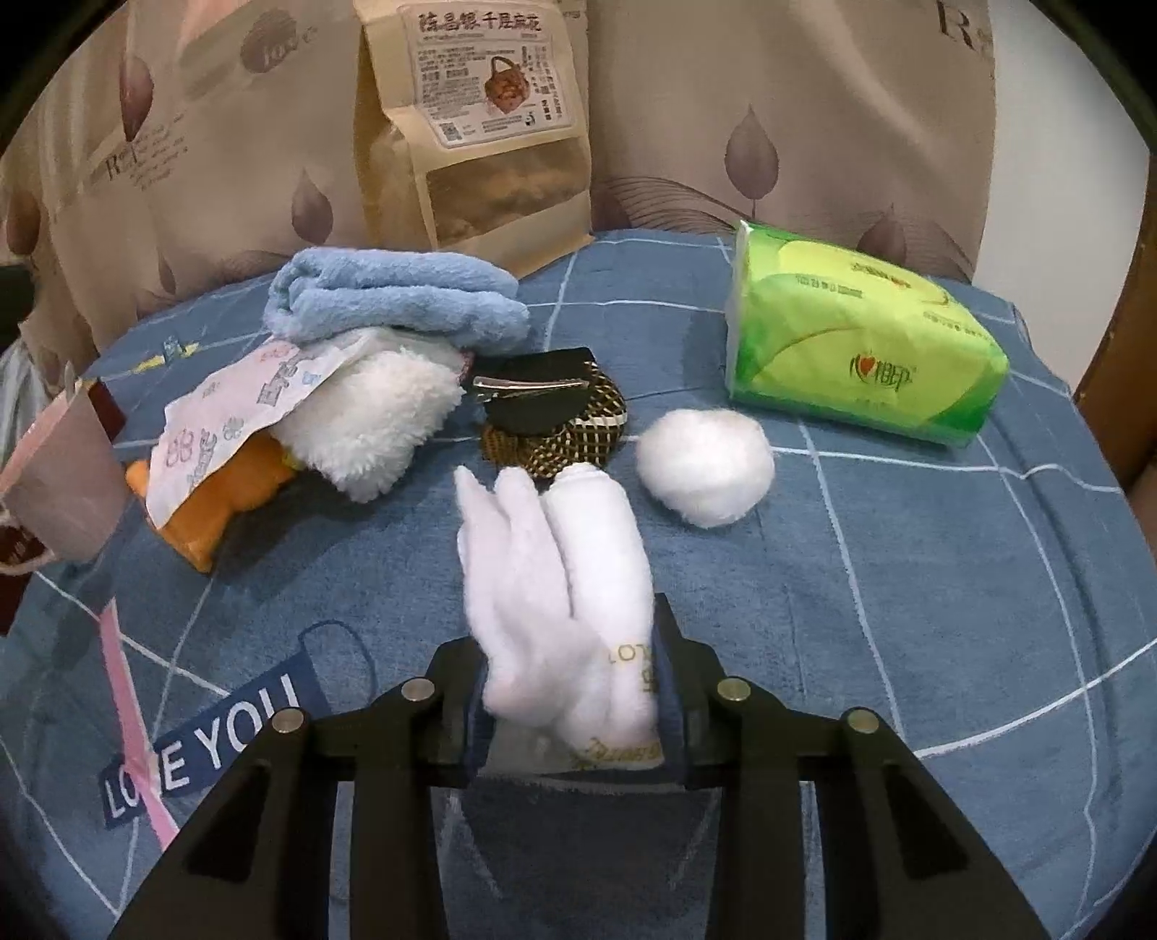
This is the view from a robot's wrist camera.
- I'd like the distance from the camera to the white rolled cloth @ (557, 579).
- about 4.1 inches
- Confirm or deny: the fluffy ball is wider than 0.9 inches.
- yes
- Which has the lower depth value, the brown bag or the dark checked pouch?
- the dark checked pouch
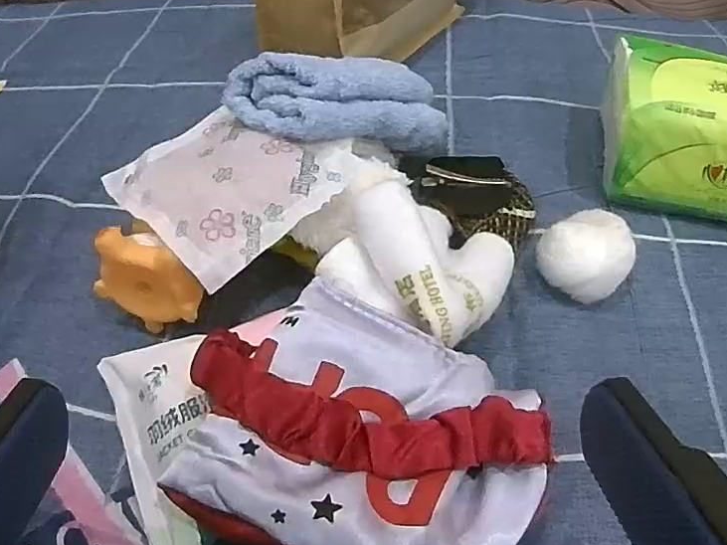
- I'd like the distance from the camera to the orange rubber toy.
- about 9.6 inches
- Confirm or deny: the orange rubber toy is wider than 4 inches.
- no
